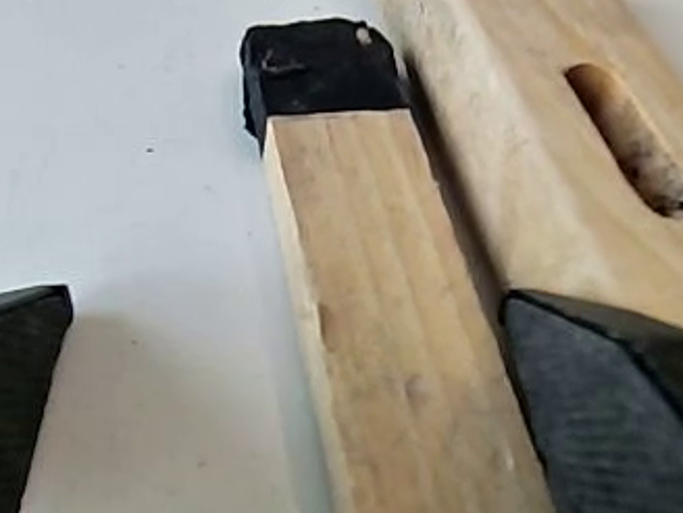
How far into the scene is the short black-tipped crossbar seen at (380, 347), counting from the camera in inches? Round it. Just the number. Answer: 3
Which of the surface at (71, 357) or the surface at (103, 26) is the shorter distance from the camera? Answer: surface at (71, 357)
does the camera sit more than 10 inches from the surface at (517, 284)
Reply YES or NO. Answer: NO
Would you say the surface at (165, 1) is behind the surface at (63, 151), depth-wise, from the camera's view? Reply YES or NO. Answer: YES
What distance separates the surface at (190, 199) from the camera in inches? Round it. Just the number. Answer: 4
